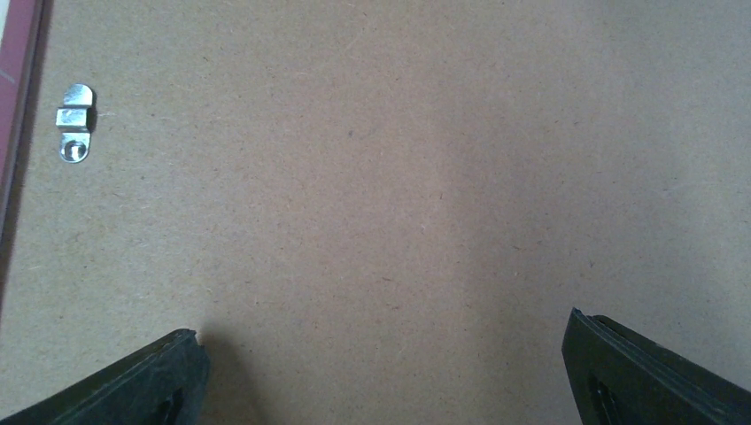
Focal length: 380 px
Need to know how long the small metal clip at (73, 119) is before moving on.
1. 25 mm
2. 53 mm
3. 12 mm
1
